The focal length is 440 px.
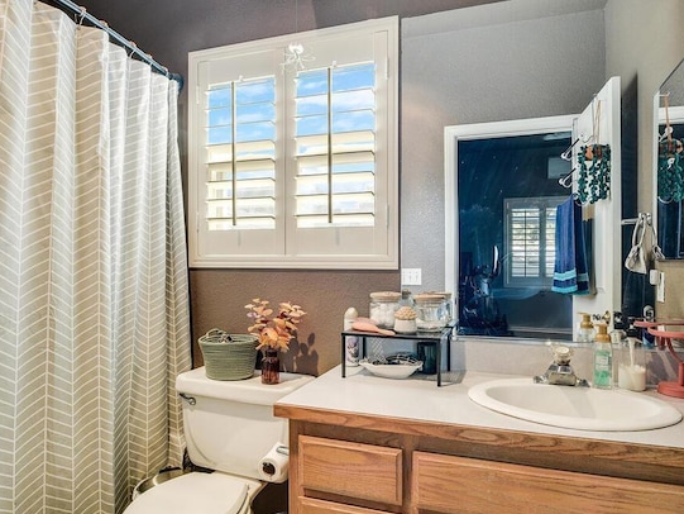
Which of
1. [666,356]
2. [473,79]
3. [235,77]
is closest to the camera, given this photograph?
[666,356]

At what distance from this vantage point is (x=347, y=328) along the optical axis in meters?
1.63

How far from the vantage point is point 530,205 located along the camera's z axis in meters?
1.55

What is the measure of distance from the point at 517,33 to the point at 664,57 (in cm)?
48

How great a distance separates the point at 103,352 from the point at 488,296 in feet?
4.63

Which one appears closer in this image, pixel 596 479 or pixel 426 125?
pixel 596 479

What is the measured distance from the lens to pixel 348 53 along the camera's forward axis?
182 centimetres

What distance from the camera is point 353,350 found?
168 centimetres

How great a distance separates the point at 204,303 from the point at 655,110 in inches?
76.1

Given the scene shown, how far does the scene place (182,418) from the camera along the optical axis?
6.43 feet

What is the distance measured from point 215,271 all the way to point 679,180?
6.01ft

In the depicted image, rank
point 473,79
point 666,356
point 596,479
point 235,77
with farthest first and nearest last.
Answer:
point 235,77
point 473,79
point 666,356
point 596,479

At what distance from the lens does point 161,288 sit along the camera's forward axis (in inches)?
76.0

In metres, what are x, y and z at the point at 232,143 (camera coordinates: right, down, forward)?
(-0.49, -0.50, 2.00)

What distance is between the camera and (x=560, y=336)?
151cm

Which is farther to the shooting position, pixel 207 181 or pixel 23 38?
pixel 207 181

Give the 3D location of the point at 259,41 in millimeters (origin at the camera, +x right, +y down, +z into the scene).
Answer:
(-357, -942, 1967)

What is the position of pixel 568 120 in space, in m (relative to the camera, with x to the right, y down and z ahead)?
(0.79, -0.47, 1.52)

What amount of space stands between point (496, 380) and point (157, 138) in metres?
1.67

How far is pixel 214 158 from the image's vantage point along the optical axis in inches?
80.2

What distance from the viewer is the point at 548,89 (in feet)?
5.06

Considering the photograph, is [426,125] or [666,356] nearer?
[666,356]

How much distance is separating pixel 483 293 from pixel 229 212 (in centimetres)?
115
